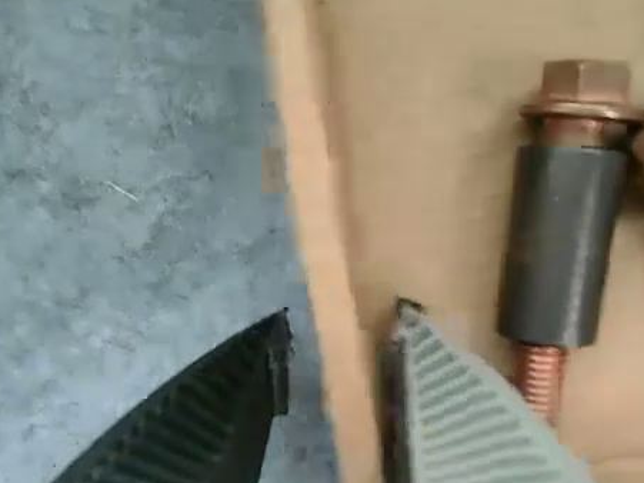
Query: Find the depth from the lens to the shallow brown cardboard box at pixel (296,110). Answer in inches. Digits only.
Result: 3.5
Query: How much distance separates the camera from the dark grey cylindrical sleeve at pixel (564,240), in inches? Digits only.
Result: 4.6
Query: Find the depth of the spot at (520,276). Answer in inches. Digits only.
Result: 4.8
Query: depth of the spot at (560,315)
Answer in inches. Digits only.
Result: 4.7
